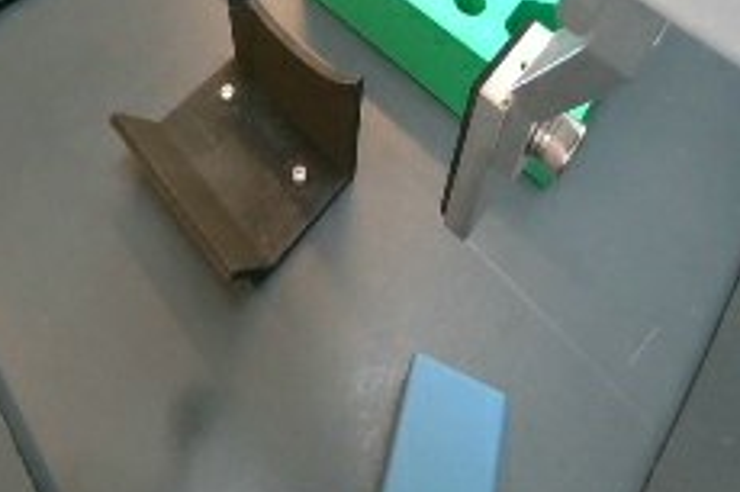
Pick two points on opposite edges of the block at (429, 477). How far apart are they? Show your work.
Real span ≈ 4.9 cm
Opposite edges: (386, 468), (493, 491)
Apparent span = √((493 − 386)² + (491 − 468)²) = 109 px
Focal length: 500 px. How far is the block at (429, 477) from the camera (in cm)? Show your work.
Depth = focal length × real span / apparent span = 500 × 4.9 / 109 = 22.5 cm
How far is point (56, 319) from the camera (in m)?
0.296
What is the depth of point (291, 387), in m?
0.281
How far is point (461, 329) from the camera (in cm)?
29.7
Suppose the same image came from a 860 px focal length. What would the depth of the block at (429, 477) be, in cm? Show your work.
Depth = focal length × real span / apparent span = 860 × 4.9 / 109 = 38.7 cm
